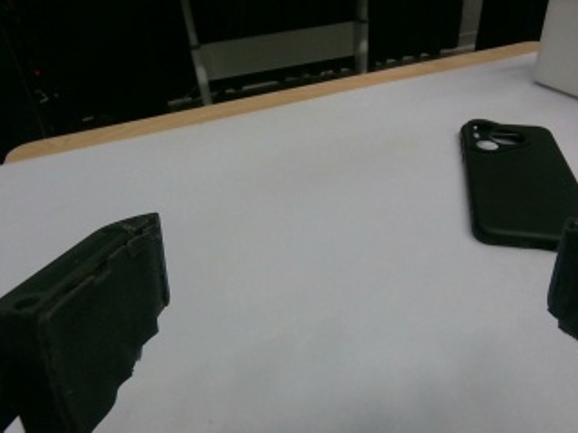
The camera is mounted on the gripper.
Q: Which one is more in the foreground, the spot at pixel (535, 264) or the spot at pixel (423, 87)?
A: spot at pixel (535, 264)
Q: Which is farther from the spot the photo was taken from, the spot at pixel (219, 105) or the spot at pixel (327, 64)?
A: spot at pixel (327, 64)
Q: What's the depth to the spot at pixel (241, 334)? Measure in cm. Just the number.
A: 20.3
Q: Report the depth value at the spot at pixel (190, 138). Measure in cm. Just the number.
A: 39.2
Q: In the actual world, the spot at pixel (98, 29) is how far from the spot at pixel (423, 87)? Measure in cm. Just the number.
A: 151.2
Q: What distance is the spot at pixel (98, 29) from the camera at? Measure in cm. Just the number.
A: 154.8
